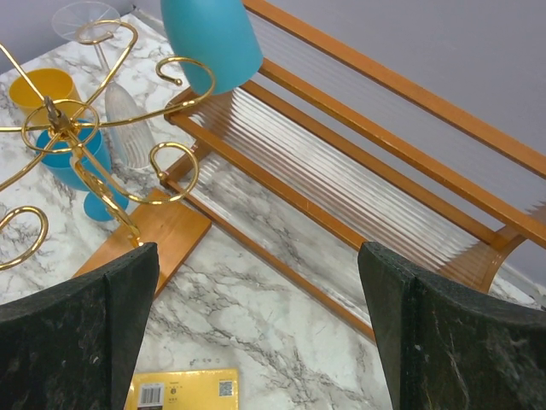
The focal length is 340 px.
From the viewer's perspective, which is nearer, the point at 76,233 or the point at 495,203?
the point at 495,203

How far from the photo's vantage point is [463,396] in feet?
0.240

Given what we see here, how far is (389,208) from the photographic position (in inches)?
25.29

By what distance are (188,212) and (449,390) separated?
53.3 cm

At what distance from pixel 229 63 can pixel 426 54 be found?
12.99 inches

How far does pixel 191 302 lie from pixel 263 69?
1.175 ft

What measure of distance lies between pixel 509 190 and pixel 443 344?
38.2cm

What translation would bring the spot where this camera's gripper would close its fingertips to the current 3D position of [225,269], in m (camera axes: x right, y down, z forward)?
(-0.074, 0.086, 0.406)

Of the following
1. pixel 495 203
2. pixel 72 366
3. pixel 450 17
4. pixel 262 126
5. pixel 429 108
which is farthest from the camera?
pixel 262 126

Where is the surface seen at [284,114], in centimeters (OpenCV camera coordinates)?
(1.6, -14.4, 52.7)

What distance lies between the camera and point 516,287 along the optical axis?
603 millimetres

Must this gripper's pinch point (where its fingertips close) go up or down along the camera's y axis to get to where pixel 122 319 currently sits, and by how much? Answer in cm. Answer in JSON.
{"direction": "down", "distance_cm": 1.9}

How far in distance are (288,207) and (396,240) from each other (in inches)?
8.07

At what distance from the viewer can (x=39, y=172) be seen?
602mm

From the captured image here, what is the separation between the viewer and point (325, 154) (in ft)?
2.264

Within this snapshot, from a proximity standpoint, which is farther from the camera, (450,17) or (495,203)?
(450,17)

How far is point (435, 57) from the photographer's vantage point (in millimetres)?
479

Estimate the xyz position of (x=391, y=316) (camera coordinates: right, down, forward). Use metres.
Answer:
(0.039, 0.036, 0.111)

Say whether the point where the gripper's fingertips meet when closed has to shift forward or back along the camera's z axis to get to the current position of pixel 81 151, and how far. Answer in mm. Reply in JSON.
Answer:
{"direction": "forward", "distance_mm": 138}

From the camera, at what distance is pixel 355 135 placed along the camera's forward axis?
53.6 cm

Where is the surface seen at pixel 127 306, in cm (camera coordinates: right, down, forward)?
(-5.0, 3.4, 11.4)

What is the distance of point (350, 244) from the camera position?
434 mm

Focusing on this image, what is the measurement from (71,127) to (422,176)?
17.40 inches

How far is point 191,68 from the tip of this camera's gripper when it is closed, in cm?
22.6

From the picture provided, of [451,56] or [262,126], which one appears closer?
[451,56]

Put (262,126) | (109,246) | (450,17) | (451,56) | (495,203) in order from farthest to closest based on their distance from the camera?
(262,126), (109,246), (451,56), (450,17), (495,203)

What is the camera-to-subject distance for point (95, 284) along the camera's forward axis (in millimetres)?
96
